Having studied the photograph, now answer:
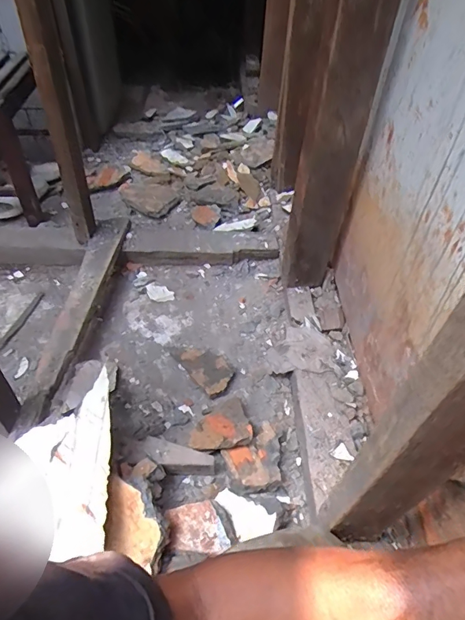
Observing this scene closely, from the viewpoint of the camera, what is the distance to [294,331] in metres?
1.134

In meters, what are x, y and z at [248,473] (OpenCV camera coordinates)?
(0.035, 0.345, 0.888)

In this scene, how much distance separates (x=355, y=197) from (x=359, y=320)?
1.072 ft

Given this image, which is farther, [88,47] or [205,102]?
[205,102]

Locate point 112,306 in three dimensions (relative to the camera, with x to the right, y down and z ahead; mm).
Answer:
(-357, -11, 1253)

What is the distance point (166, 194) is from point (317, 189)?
0.763 meters

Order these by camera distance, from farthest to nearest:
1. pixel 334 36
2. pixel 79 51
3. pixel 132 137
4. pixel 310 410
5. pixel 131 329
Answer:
pixel 132 137
pixel 79 51
pixel 131 329
pixel 310 410
pixel 334 36

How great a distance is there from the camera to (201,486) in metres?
0.902

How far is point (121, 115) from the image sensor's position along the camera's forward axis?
2201 mm

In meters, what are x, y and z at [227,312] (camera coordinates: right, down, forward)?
(-0.016, 0.006, 1.259)

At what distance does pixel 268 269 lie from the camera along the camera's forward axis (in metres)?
1.368

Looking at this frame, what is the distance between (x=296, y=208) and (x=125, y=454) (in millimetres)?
715

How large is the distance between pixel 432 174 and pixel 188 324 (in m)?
0.742

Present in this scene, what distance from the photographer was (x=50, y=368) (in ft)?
3.227

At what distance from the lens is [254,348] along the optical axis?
116.5cm

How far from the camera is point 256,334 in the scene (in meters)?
1.206

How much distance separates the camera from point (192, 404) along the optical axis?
1043mm

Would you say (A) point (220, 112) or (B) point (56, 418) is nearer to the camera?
(B) point (56, 418)

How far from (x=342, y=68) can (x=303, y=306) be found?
0.603 meters

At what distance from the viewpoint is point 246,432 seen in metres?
0.913

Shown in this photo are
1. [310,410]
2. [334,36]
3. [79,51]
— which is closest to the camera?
[334,36]

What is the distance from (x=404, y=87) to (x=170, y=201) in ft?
3.115

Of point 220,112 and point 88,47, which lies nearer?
point 88,47
